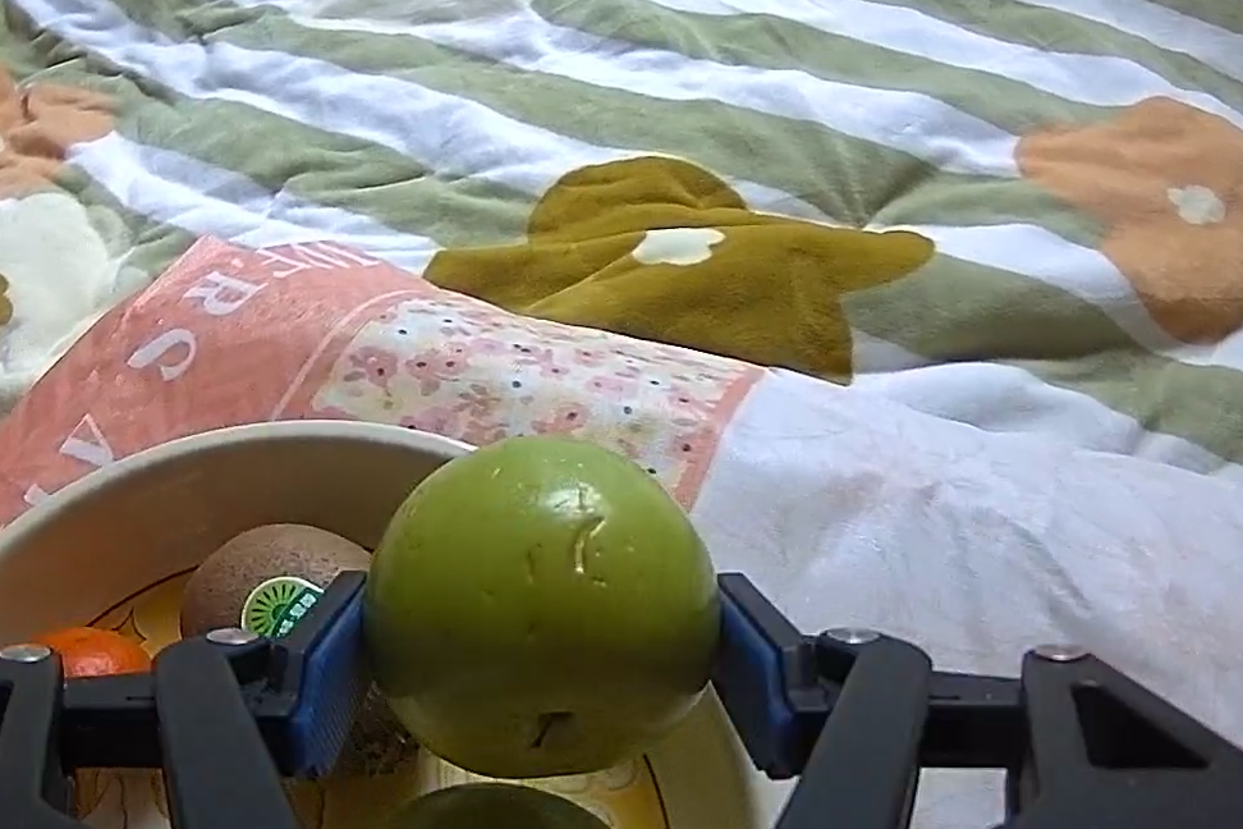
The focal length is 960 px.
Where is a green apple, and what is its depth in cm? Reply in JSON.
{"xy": [544, 604], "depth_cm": 11.1}
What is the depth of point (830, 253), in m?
0.54
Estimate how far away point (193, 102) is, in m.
0.75
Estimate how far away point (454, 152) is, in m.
0.66
